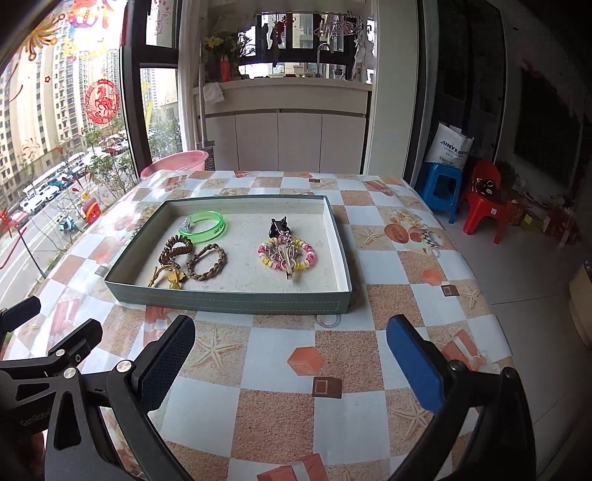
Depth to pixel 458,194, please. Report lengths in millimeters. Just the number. 1348
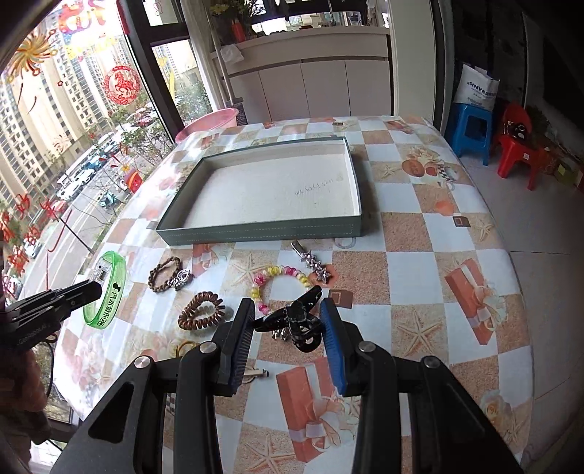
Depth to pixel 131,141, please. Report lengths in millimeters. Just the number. 864
